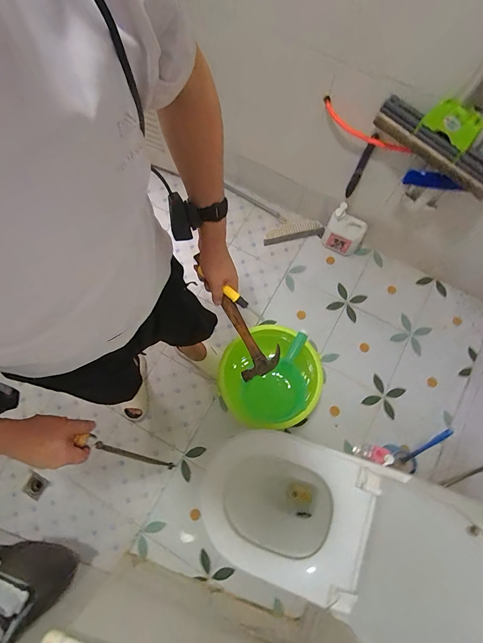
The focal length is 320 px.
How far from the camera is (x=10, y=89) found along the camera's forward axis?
16.0 cm

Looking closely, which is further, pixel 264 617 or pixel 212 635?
pixel 264 617

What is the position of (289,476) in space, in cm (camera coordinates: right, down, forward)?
(16.0, 51.4, 105.4)

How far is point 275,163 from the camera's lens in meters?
1.337

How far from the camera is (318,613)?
3.346ft

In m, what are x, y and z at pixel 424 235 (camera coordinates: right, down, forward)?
(0.725, -0.341, 1.277)

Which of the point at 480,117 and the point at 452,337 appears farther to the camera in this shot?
the point at 452,337

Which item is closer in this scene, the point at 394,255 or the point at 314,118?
the point at 314,118

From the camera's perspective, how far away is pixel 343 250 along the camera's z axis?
4.485 feet

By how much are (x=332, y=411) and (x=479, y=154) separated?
3.030 ft

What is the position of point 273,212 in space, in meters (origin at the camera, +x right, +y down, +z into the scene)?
(0.153, -0.511, 1.512)

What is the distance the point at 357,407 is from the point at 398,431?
15.8 cm

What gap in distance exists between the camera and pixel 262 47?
44.15 inches

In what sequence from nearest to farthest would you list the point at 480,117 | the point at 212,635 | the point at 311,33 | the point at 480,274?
the point at 480,117
the point at 212,635
the point at 311,33
the point at 480,274

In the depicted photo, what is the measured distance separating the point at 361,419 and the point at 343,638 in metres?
0.655

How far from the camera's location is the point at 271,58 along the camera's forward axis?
1123mm

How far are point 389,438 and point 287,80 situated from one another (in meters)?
1.330

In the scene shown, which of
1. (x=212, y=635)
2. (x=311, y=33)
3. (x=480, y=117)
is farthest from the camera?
(x=311, y=33)

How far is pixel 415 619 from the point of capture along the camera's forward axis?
59.8 centimetres

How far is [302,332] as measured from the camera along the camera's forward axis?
3.336 feet

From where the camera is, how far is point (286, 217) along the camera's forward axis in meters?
1.493

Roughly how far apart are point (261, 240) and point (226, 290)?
929 millimetres

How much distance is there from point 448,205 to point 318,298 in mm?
567
